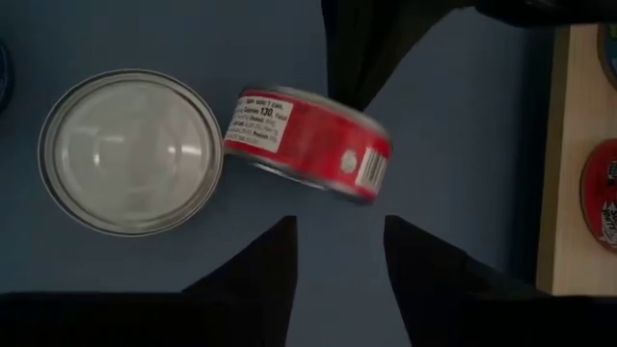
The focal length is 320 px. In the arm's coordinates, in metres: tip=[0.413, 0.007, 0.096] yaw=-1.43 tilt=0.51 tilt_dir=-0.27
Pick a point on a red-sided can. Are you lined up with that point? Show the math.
Red-sided can: at (311, 140)
Where the gripper would land: (294, 219)
Gap right in the image: about -0.010 m (measured parallel to the ground, though from here the point appears right of the landing spot)
Gap up in the image: about 0.032 m
Image right, in the arm's axes = (cos(yaw), sin(yaw)) = (cos(-1.43), sin(-1.43)) = (0.140, -0.990)
Image up, in the arm's axes = (-sin(yaw), cos(yaw)) = (0.990, 0.140)
Move = gap right * image right + gap up * image up = -0.010 * (0.140, -0.990) + 0.032 * (0.990, 0.140) = (0.030, 0.014) m
Goal = tip + move = (0.413, 0.007) + (0.030, 0.014) = (0.443, 0.021) m
Distance to move = sqrt(0.030^2 + 0.014^2) = 0.033 m
Lined up (within 0.02 m)? 0.033 >= 0.02, so no
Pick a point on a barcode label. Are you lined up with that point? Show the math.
Barcode label: at (371, 172)
Where the gripper would land: (294, 219)
Gap right in the image: about 0.014 m
Gap up in the image: about 0.021 m
Image right, in the arm's axes = (cos(yaw), sin(yaw)) = (cos(-1.43), sin(-1.43)) = (0.140, -0.990)
Image up, in the arm's axes = (-sin(yaw), cos(yaw)) = (0.990, 0.140)
Move = gap right * image right + gap up * image up = 0.014 * (0.140, -0.990) + 0.021 * (0.990, 0.140) = (0.023, -0.011) m
Goal = tip + move = (0.413, 0.007) + (0.023, -0.011) = (0.436, -0.004) m
Distance to move = sqrt(0.023^2 + (-0.011)^2) = 0.025 m
Lined up (within 0.02 m)? 0.025 >= 0.02, so no
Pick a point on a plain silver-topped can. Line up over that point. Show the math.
Plain silver-topped can: at (131, 143)
Where the gripper would land: (294, 219)
Gap right in the image: about -0.089 m
Gap up in the image: about 0.040 m
Image right, in the arm's axes = (cos(yaw), sin(yaw)) = (cos(-1.43), sin(-1.43)) = (0.140, -0.990)
Image up, in the arm's axes = (-sin(yaw), cos(yaw)) = (0.990, 0.140)
Move = gap right * image right + gap up * image up = -0.089 * (0.140, -0.990) + 0.040 * (0.990, 0.140) = (0.027, 0.094) m
Goal = tip + move = (0.413, 0.007) + (0.027, 0.094) = (0.440, 0.101) m
Distance to move = sqrt(0.027^2 + 0.094^2) = 0.098 m
Lined up to begin with (within 0.02 m)? 0.098 >= 0.02, so no
